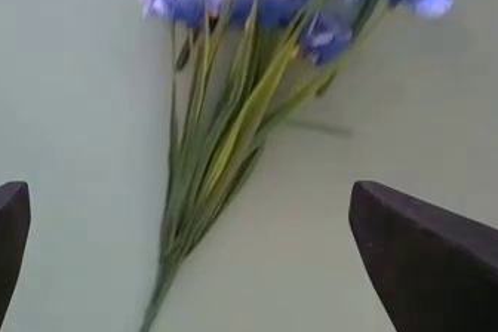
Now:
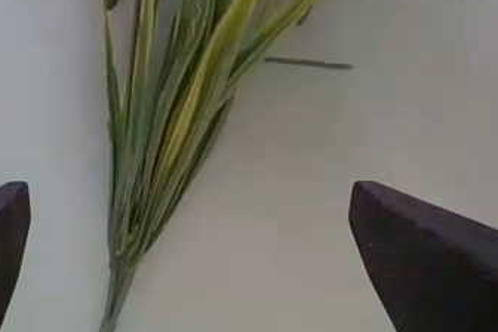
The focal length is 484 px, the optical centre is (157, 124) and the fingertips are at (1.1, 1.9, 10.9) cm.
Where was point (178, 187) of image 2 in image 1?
[216, 208]
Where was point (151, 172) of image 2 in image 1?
[195, 195]
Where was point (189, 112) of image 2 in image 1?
[226, 153]
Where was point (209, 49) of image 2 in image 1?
[244, 109]
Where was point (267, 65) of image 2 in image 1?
[291, 125]
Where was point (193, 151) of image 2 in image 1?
[228, 182]
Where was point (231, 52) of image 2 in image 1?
[260, 113]
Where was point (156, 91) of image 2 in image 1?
[204, 135]
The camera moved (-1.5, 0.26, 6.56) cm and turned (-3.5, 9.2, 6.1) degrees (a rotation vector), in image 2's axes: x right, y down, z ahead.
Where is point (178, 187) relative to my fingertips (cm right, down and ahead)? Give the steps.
Same point in image 1: (216, 208)
Lens distortion: small
With the camera's turn undone = (216, 208) rotated by (3.5, -9.2, -6.1) degrees = (145, 175)
Shift in x = 145 - 178 = -33 px
Pixels from centre = 145 - 157 = -12 px
Depth = (focal length · move right - pixels from centre · move ahead) / shift = (484 · (-1.5) - (-12) · 6.56) / (-33) = (-726 - (-78.72)) / (-33) = -647.28 / (-33) = 19.6 cm
Right of the camera = (x - centre x) · depth / focal length = (178 - 157) · 19.6 / 484 = 0.9 cm
Down from the camera = (y - centre y) · depth / focal length = (187 - 124) · 19.6 / 484 = 2.6 cm
From the fingertips = (right, down, depth) - fingertips = (0.9, 2.6, 19.6) - (1.1, 1.9, 10.9) = (-0.2, 0.7, 8.7) cm
Between the fingers? no
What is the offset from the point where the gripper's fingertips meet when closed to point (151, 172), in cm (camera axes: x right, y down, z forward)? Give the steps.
Same point in image 1: (195, 195)
Lens distortion: small
With the camera's turn undone = (195, 195) rotated by (3.5, -9.2, -6.1) degrees = (123, 165)
Shift in x = 123 - 151 = -28 px
Pixels from centre = 123 - 157 = -34 px
Depth = (focal length · move right - pixels from centre · move ahead) / shift = (484 · (-1.5) - (-34) · 6.56) / (-28) = (-726 - (-223.04)) / (-28) = -502.96 / (-28) = 18.0 cm
Right of the camera = (x - centre x) · depth / focal length = (151 - 157) · 18.0 / 484 = -0.2 cm
Down from the camera = (y - centre y) · depth / focal length = (172 - 124) · 18.0 / 484 = 1.8 cm
From the fingertips = (right, down, depth) - fingertips = (-0.2, 1.8, 18.0) - (1.1, 1.9, 10.9) = (-1.3, -0.1, 7.1) cm
Between the fingers? no
